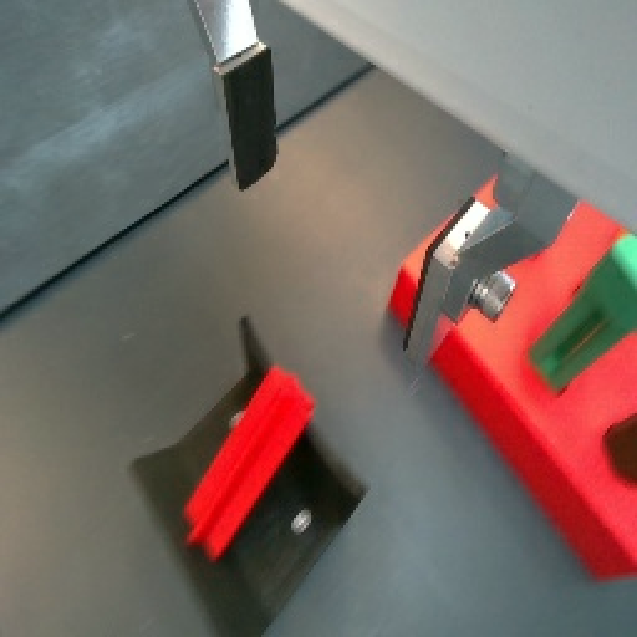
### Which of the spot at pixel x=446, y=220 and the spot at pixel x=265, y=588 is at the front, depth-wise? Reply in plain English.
That's the spot at pixel x=265, y=588.

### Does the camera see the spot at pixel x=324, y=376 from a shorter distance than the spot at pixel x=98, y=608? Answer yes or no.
no

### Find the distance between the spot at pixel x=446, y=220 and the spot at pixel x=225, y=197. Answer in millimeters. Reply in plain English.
That's roughly 236 mm.

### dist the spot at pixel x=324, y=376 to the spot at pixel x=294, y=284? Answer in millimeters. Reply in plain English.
Approximately 76 mm.

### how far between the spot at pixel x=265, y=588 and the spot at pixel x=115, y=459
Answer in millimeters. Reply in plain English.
Looks like 138 mm.

